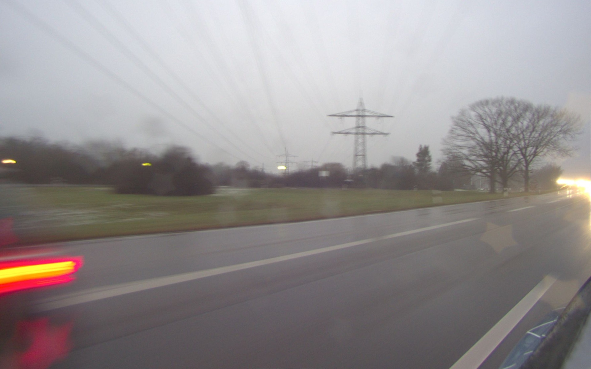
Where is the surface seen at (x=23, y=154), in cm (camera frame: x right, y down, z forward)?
(-4186, -396, 4777)

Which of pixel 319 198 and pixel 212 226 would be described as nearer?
pixel 212 226

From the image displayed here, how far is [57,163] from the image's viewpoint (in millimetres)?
50545

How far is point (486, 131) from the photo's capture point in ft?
185

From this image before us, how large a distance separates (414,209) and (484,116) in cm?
4150

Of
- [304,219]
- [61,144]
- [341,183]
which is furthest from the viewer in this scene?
[341,183]

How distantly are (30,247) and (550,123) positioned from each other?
5868 centimetres

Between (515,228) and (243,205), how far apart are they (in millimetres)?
26534

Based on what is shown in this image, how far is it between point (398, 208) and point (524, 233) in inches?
343

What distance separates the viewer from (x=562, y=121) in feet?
153

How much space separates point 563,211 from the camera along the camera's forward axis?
16.2m

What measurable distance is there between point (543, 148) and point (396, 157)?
49001 mm

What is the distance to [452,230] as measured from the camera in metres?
9.83

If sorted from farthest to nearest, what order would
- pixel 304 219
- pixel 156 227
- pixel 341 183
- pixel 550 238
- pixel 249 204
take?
pixel 341 183 → pixel 249 204 → pixel 304 219 → pixel 156 227 → pixel 550 238

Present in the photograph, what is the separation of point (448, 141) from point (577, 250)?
162 ft

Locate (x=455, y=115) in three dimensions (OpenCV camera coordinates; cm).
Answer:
(2823, -1086, 5270)

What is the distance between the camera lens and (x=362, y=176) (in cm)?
7561

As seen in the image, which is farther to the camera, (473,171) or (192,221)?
(473,171)

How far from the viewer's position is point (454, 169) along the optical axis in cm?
5363

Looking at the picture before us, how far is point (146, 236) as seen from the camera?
904 cm

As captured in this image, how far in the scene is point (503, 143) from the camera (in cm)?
4720

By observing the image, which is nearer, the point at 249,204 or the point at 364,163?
the point at 249,204

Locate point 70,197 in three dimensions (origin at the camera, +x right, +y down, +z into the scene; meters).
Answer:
(-21.71, 1.57, 29.93)
